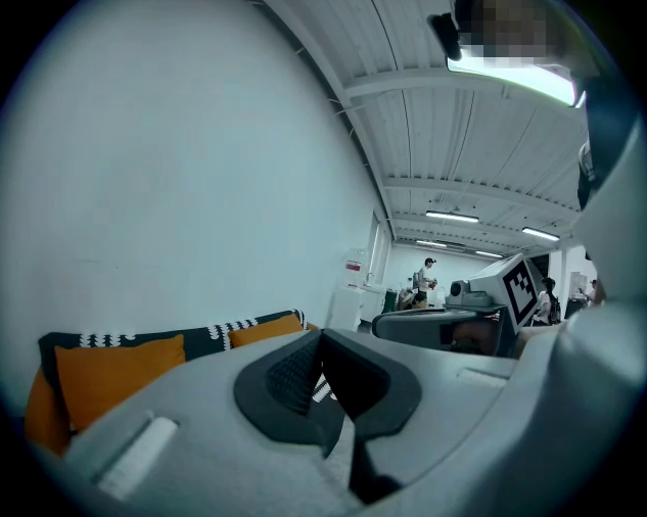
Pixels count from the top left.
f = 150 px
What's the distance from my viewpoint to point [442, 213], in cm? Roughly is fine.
About 289 cm

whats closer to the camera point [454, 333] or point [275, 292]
Point [454, 333]

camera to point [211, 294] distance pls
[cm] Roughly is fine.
About 68 cm

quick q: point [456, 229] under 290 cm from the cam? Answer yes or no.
No

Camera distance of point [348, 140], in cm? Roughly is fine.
About 175 cm

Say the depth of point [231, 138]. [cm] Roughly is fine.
About 60 cm

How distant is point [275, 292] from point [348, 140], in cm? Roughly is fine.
About 207 cm

